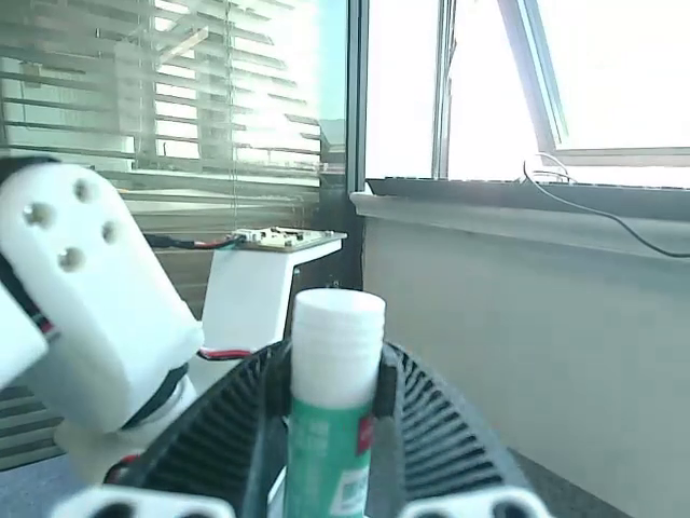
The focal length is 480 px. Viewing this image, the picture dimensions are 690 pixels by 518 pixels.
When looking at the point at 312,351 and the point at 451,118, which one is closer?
the point at 312,351

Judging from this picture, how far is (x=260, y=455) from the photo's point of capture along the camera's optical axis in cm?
8.8

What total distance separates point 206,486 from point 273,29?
65.2cm

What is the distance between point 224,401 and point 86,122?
52.3cm

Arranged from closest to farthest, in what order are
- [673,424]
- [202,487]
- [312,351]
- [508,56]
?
[202,487]
[312,351]
[673,424]
[508,56]

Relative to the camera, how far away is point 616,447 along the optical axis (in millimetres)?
439

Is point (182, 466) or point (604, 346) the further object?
point (604, 346)

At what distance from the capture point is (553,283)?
0.46 m

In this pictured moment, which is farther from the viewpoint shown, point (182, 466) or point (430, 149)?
point (430, 149)

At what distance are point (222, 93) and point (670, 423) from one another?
0.58 m

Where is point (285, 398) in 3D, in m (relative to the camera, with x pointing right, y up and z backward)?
(-0.017, -0.032, -0.113)

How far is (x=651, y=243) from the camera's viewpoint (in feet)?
1.22

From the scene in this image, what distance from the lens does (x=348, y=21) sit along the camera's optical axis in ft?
2.23

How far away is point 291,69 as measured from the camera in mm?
653

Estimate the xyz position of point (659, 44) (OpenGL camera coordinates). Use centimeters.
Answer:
(39.0, 27.9, -63.1)

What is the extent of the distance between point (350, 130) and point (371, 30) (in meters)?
0.14

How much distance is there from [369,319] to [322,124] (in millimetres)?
612

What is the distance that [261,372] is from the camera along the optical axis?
0.361 feet

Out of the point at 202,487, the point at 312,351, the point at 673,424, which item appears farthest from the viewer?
the point at 673,424

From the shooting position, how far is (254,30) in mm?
620

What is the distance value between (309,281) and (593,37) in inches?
20.72

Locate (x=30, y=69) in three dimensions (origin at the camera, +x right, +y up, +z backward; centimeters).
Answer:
(-32.6, 18.9, -48.2)

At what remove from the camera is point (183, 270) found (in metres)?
0.58
